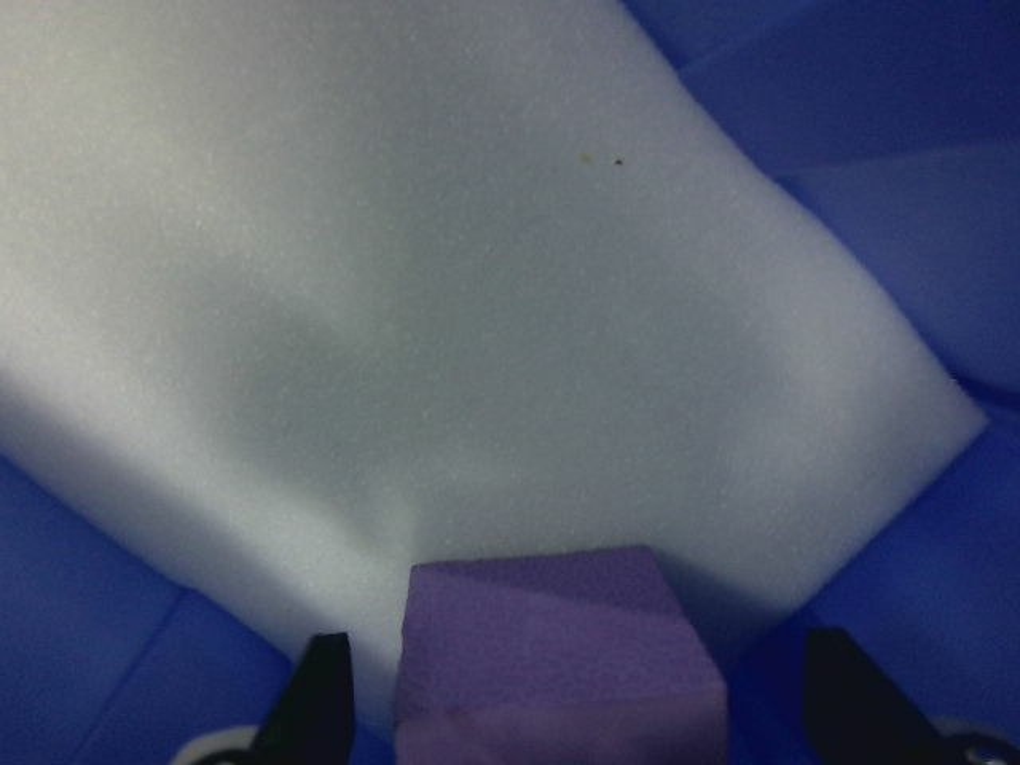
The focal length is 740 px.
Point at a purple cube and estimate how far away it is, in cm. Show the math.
Position in the image: (550, 654)
Edges: (402, 655), (710, 655)
Apparent size = 710 − 402 = 308 px
Actual size ≈ 5.9 cm
Depth = focal length × actual size / apparent size = 740 × 5.9 / 308 = 14.2 cm
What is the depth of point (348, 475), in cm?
18.0
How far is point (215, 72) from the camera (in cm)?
15.9
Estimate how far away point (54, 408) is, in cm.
17.1
